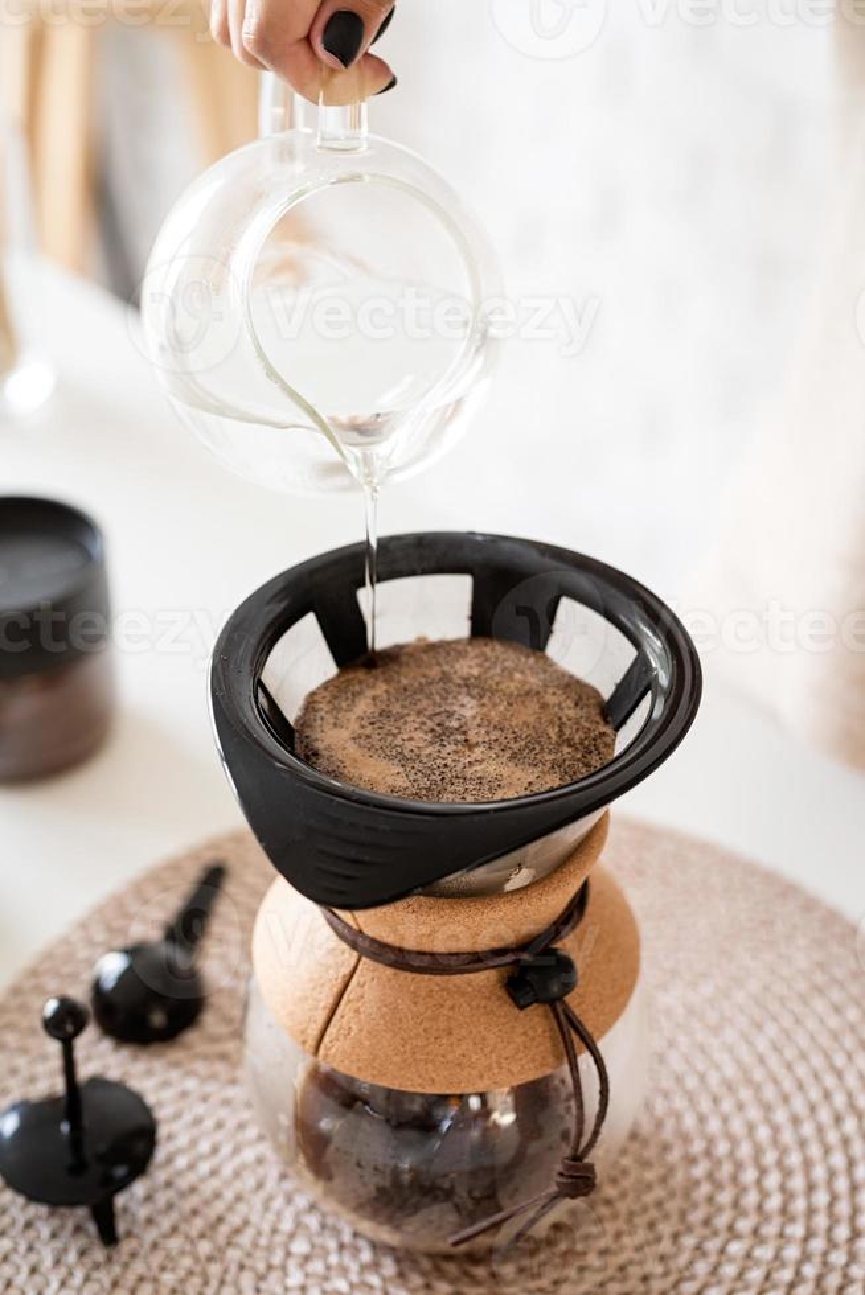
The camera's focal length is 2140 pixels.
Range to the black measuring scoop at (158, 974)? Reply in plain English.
The z-distance from the camera to the black measuring scoop at (158, 974) is 27.3 inches.
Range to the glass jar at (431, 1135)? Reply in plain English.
The z-distance from the camera to the glass jar at (431, 1135) is 22.9 inches.
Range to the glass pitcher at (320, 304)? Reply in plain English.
The z-distance from the camera to the glass pitcher at (320, 304) is 25.7 inches.
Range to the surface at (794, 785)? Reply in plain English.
The z-distance from the camera to the surface at (794, 785) is 32.1 inches.
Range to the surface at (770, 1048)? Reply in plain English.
The z-distance from the camera to the surface at (770, 1048) is 27.1 inches.
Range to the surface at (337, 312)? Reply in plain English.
The z-distance from the camera to the surface at (337, 312) is 25.9 inches.
